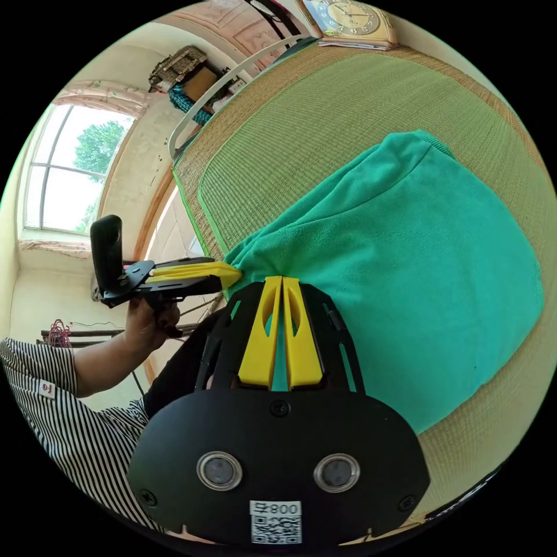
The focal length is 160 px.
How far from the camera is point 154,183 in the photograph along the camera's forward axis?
6.217ft

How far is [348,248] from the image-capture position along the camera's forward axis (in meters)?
0.166

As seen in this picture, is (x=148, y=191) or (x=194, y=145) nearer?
(x=194, y=145)

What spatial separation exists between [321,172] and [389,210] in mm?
119

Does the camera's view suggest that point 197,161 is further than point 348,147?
Yes

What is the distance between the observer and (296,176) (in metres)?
0.230

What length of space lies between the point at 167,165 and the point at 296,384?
317.4 centimetres

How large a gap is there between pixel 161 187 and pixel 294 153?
3041 millimetres

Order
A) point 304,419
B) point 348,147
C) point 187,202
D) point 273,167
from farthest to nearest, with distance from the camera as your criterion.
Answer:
point 187,202 → point 273,167 → point 348,147 → point 304,419

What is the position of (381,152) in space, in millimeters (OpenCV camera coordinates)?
(127, -167, 145)

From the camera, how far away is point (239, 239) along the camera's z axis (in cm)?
27.0

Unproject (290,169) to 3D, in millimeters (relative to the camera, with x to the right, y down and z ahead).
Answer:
(15, -189, 236)

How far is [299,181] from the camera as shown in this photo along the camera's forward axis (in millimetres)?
226

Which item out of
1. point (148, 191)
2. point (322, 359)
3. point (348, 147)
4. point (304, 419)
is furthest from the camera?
point (148, 191)

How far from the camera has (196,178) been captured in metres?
0.404

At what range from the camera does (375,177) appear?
15.1 centimetres

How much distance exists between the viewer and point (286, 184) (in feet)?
0.777

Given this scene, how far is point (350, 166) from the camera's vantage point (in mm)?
173

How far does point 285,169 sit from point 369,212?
0.170 meters

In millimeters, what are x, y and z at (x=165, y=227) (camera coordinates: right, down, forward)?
(-1760, -834, 2008)

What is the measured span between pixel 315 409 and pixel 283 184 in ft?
0.928

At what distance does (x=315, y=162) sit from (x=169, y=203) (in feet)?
8.965
